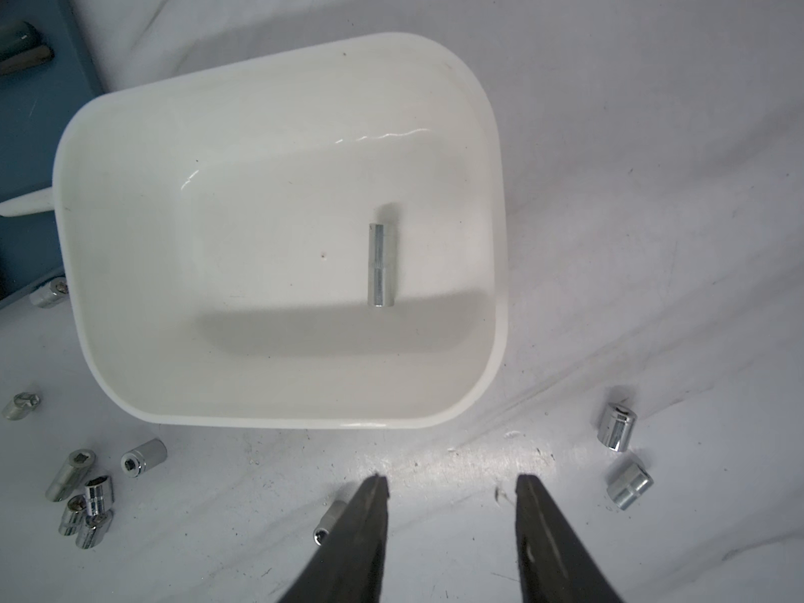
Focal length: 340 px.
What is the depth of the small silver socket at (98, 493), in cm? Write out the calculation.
Real size ≈ 3.1 cm
Edge pixels: (97, 477), (100, 514)
Size in the image = √((100 - 97)² + (514 - 477)²) = 37 px
Depth = focal length · real size / size in the image = 340 · 3.1 / 37 = 28.5 cm
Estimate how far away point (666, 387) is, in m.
0.200
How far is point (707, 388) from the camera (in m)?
0.196
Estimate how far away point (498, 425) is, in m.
0.222
